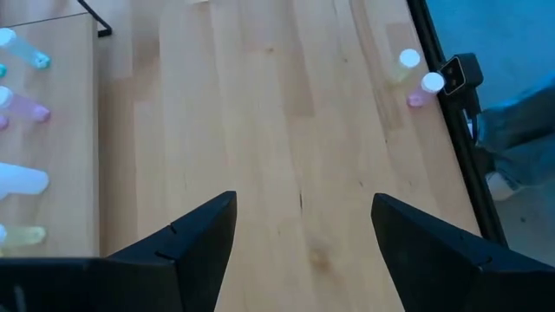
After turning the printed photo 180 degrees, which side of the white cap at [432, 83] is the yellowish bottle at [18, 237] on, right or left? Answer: Right
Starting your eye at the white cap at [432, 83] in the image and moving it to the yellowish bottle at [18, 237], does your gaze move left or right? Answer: Left
